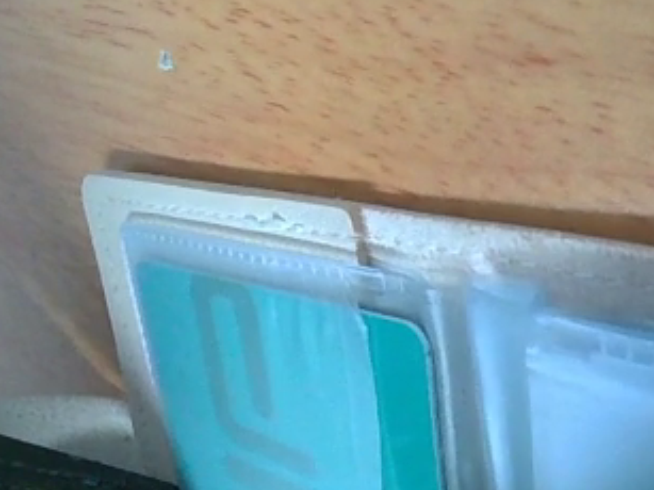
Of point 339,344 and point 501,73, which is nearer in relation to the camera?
point 501,73

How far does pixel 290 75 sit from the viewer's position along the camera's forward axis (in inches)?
3.70

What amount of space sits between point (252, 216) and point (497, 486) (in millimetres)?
43

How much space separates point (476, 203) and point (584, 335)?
0.055 ft

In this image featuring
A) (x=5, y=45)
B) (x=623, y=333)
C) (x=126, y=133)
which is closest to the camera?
(x=623, y=333)

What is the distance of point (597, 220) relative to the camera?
68mm

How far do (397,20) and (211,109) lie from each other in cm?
3.4

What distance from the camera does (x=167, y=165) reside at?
0.389ft

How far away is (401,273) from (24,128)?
3.55 inches

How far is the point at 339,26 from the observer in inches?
3.39

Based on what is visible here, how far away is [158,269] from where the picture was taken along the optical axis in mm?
119

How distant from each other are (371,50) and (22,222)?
100 millimetres

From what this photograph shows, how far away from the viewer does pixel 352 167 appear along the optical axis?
3.54 inches

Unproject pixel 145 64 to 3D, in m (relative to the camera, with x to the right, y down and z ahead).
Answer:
(-0.023, -0.023, 0.116)

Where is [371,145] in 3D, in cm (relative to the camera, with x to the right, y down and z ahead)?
(0.5, -1.0, 8.7)

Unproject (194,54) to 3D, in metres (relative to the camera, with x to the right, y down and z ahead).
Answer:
(-0.015, -0.023, 0.107)

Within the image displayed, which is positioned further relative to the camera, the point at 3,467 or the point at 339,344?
the point at 3,467

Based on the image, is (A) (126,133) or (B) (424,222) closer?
(B) (424,222)

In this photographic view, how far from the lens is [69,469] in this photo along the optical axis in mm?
130

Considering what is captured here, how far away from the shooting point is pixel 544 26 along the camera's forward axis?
0.068 meters

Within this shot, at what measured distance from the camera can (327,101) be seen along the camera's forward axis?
0.296 feet

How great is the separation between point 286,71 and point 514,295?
0.121ft

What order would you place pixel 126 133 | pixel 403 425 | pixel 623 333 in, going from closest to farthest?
pixel 623 333
pixel 403 425
pixel 126 133
